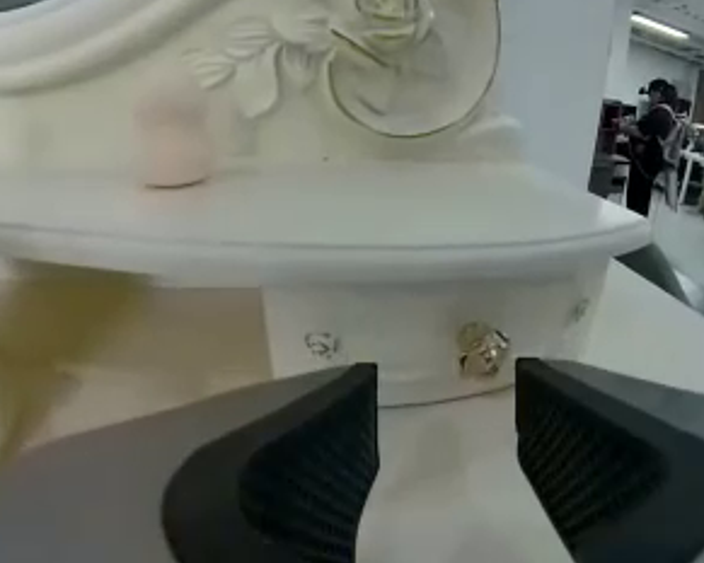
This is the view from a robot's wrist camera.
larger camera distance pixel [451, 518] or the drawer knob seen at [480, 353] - the drawer knob seen at [480, 353]
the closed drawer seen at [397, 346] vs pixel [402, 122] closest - the closed drawer seen at [397, 346]
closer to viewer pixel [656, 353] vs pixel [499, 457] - pixel [499, 457]
